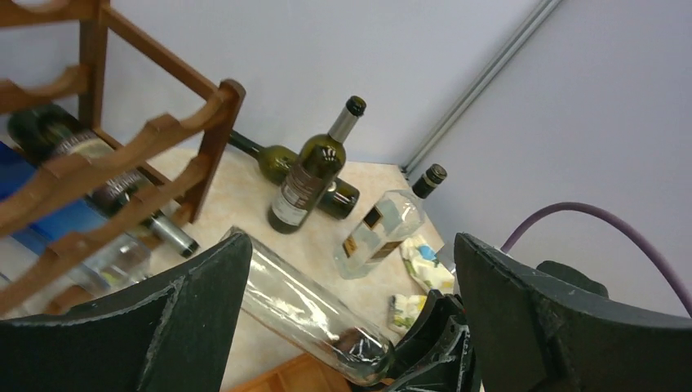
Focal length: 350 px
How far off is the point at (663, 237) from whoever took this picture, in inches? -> That's 24.6 in.
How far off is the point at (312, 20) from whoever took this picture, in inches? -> That's 23.8 in.
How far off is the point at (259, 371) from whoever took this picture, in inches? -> That's 19.2 in.
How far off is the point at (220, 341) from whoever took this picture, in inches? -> That's 4.5 in.
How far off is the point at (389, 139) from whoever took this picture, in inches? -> That's 37.8 in.
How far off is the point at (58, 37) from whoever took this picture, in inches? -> That's 18.8 in.
